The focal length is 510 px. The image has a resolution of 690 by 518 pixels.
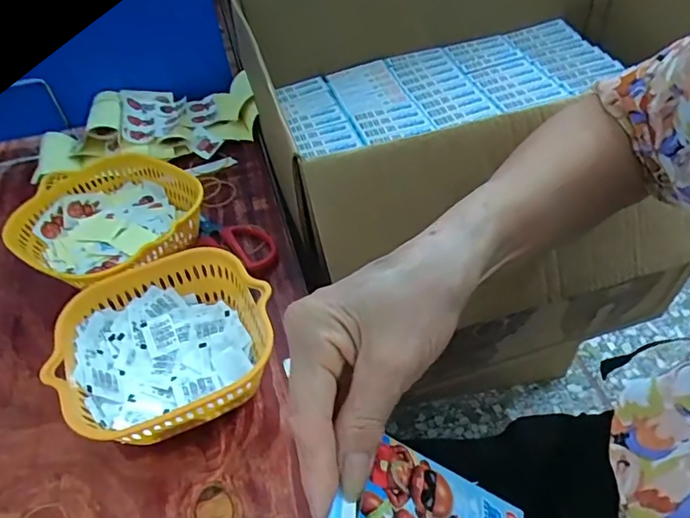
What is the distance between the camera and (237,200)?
537mm

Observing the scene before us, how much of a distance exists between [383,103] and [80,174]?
1.229ft

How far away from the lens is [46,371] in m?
0.325

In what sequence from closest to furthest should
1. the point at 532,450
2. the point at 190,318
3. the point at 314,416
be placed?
the point at 314,416 < the point at 190,318 < the point at 532,450

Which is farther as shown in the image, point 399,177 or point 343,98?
point 343,98

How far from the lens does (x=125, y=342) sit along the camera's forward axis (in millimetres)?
390

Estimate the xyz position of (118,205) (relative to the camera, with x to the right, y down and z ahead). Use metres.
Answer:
(-0.224, -0.053, 0.502)

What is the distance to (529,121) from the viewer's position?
0.408m

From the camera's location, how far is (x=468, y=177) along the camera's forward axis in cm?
42.3

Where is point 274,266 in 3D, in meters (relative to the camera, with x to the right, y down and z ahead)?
(-0.064, 0.007, 0.464)

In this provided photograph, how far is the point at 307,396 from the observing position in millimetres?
213

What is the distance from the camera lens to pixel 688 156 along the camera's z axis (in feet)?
0.904

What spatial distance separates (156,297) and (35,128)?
38.3cm

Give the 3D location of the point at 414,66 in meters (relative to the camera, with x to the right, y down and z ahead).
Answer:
(0.100, -0.277, 0.728)

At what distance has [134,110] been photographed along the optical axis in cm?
60.3

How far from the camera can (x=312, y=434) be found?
213mm

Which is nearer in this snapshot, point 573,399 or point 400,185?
point 400,185

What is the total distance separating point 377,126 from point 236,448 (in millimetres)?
424

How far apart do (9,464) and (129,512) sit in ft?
0.327

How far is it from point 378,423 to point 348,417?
0.043 feet

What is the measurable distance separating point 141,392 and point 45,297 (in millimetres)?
163

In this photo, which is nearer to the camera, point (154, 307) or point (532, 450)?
point (154, 307)

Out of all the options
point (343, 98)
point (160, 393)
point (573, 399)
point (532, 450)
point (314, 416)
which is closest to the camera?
point (314, 416)
